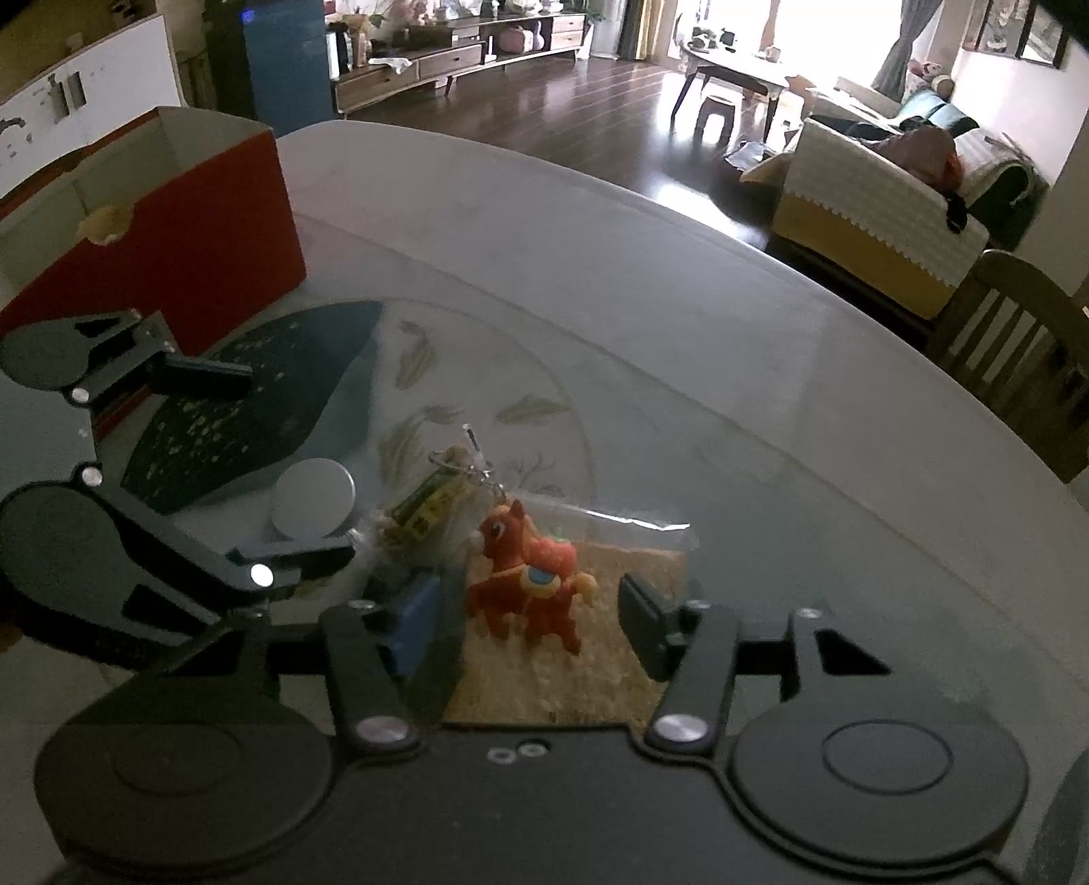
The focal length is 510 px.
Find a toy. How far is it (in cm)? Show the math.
Pixel: (535, 578)
Endpoints: (492, 565), (595, 593)
Size in pixels = √((595 - 492)² + (593 - 565)²) = 107 px
Real size ≈ 3.5 cm
Depth = focal length · real size / size in pixels = 510 · 3.5 / 107 = 16.7 cm
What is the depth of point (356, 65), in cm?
179.8
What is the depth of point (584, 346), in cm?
27.2
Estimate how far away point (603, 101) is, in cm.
252.6
